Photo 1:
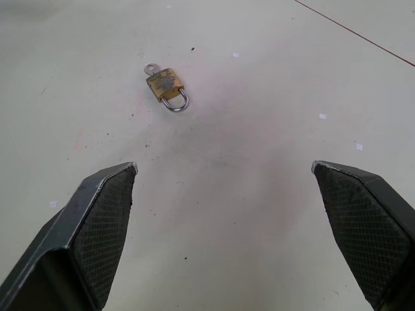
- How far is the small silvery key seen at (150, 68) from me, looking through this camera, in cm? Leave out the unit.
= 21.8
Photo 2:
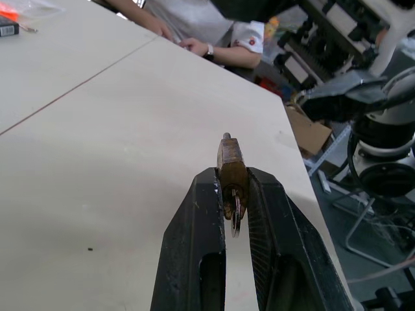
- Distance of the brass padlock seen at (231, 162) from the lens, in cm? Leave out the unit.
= 9.2
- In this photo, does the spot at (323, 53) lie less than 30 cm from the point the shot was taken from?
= Yes
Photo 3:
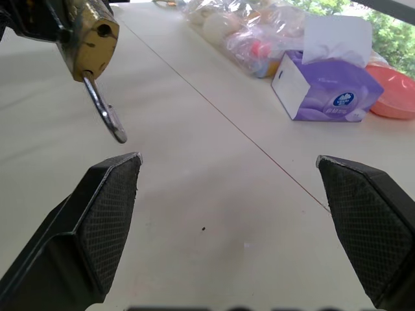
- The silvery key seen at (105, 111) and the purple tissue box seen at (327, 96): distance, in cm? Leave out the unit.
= 33.1
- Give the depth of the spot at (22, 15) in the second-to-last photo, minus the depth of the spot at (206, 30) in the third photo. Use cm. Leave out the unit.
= -11.1
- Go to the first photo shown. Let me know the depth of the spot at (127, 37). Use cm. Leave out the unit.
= 23.8
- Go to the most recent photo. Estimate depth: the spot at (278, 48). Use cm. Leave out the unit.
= 41.1
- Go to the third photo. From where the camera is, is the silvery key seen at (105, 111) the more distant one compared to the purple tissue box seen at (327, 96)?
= No
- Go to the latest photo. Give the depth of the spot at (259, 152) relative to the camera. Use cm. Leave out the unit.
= 31.3
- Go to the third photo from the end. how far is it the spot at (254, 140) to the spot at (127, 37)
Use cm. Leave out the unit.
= 15.8
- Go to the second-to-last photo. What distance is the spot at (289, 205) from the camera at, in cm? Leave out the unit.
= 7.1
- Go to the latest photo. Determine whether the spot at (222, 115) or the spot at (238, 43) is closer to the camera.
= spot at (222, 115)
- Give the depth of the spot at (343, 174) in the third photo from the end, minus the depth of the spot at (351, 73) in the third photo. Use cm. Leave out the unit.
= -28.5
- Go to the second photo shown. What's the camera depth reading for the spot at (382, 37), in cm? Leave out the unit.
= 14.2
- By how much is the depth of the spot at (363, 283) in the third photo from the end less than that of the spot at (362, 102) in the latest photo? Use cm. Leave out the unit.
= 30.0
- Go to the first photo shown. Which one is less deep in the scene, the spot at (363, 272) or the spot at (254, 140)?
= spot at (363, 272)
